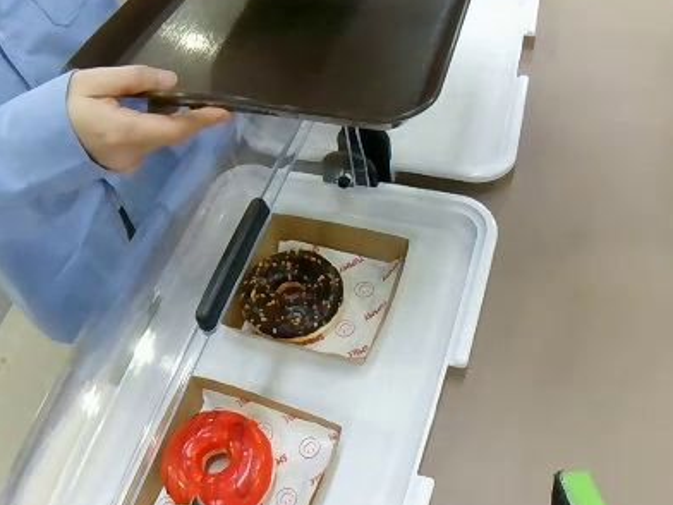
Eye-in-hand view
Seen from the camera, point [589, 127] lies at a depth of 67.9 cm.
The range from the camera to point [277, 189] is 64.0 cm.
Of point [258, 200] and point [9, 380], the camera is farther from point [9, 380].
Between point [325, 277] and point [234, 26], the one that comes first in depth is point [234, 26].
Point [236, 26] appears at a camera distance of 48.0 cm.
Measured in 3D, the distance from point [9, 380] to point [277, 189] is 135.3 cm.
